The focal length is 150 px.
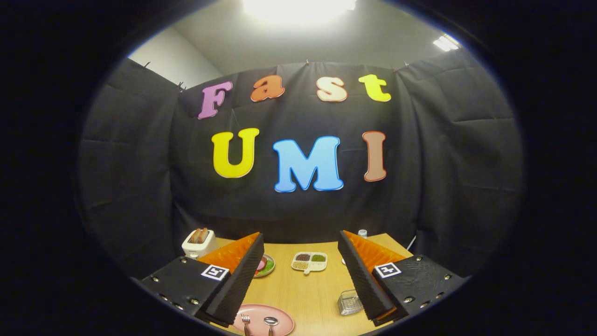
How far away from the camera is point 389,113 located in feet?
2.40

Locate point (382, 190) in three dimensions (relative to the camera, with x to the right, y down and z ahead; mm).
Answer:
(442, 105, 760)

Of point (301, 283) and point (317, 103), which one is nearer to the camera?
point (301, 283)

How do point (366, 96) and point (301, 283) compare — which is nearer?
point (301, 283)

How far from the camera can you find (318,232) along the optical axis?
778mm

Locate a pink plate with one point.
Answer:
(280, 313)

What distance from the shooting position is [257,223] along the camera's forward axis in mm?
784

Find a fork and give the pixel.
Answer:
[245, 321]

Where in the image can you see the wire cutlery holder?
(350,301)

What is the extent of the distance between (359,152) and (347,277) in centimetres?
67.9

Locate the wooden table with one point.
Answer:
(305, 289)

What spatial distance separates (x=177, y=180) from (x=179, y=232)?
0.44 meters

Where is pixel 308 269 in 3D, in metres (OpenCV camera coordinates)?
(0.024, 0.451, 0.511)

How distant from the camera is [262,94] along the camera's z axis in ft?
2.42

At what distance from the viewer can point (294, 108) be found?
744mm

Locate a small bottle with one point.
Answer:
(362, 233)

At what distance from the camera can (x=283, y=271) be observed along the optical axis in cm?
51.8

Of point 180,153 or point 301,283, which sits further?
point 180,153

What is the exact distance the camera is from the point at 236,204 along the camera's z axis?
2.554ft

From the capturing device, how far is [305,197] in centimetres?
76.5

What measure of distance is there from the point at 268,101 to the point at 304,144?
34.8 centimetres

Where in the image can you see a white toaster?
(198, 242)

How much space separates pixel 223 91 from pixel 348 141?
83.4cm
